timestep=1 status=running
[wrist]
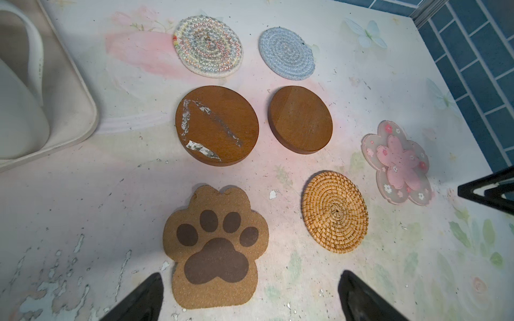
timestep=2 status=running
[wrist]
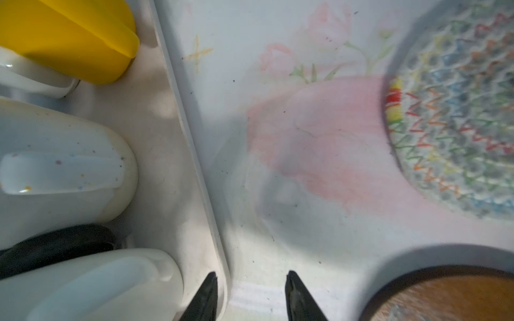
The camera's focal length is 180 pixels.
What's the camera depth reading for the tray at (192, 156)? That's 5.5 in.
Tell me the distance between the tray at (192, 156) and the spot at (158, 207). 2.0 in
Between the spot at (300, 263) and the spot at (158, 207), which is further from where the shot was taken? The spot at (158, 207) is the farther one.
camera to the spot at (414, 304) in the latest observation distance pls 3.7 in.
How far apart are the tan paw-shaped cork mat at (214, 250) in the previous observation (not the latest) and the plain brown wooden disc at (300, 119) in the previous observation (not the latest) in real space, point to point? Around 8.3 in.
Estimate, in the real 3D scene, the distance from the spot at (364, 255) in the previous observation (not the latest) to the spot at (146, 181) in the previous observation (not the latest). Around 11.8 in, point to point.
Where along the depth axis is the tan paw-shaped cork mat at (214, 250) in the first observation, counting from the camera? 7.8 in from the camera.
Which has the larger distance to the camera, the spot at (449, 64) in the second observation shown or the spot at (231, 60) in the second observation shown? The spot at (231, 60) in the second observation shown is further away.
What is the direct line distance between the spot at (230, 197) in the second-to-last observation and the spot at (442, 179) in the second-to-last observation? The distance is about 16.7 in.
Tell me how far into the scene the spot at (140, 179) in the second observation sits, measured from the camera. Depth: 6.2 in.
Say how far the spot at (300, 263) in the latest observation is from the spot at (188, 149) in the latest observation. Just about 4.4 in.
